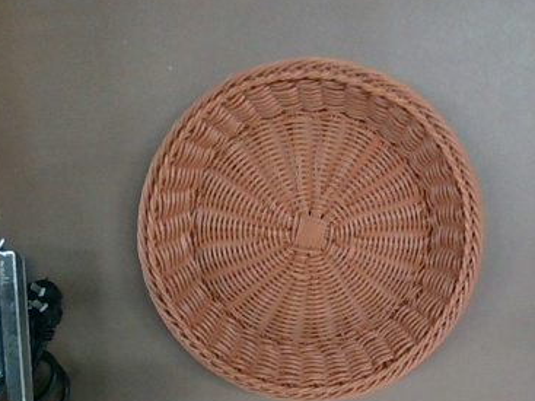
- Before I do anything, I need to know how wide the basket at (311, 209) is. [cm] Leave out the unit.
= 29.1
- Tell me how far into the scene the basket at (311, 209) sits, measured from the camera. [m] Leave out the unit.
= 0.518
